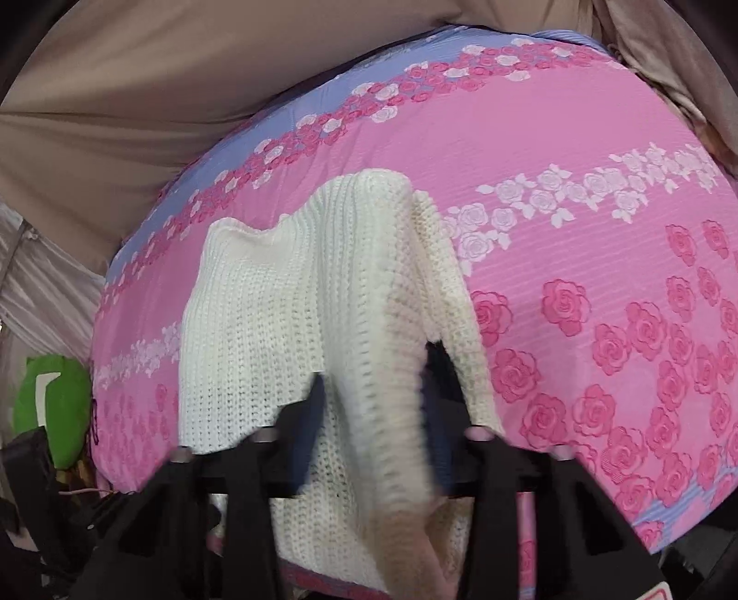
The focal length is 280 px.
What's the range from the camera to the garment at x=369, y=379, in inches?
4.2 inches.
